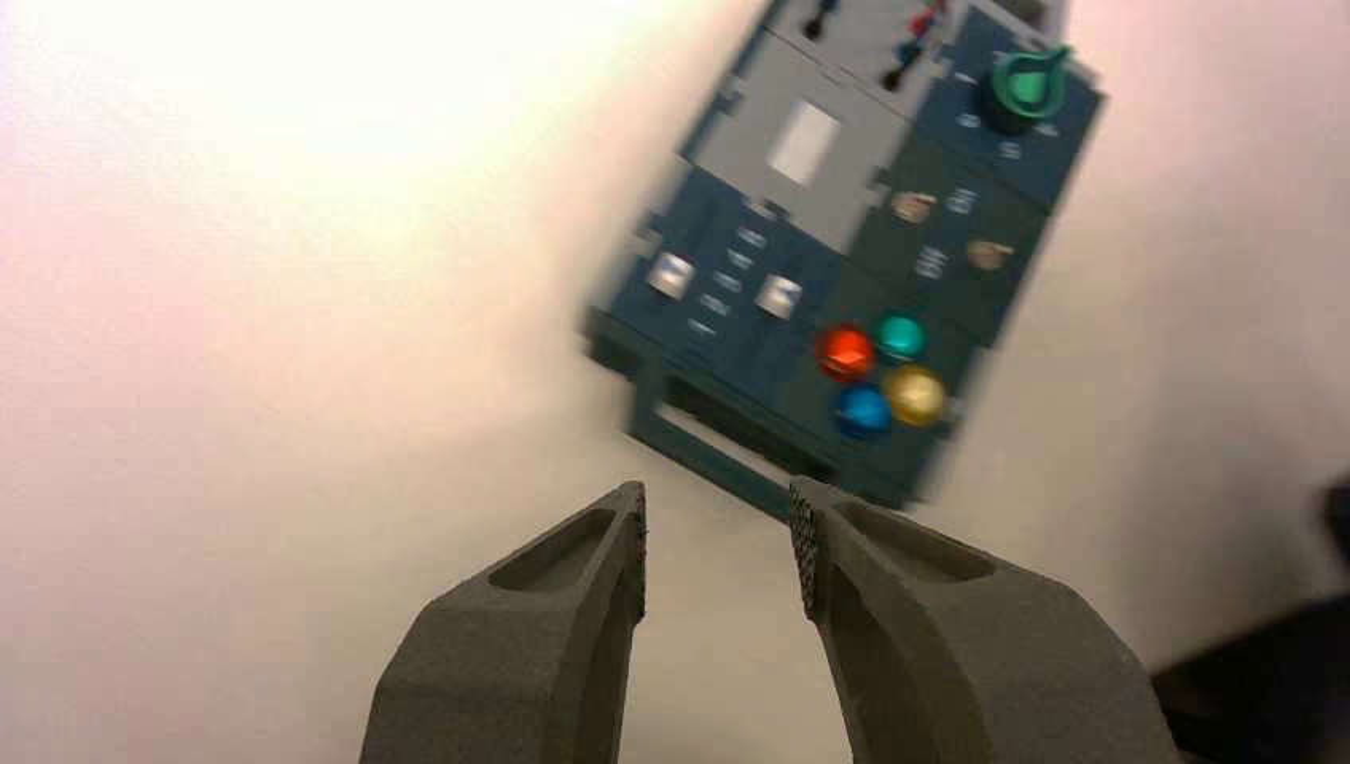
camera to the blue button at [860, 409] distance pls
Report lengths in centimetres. About 37 centimetres from the camera.
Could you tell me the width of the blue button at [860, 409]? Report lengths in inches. Something like 1 inch.
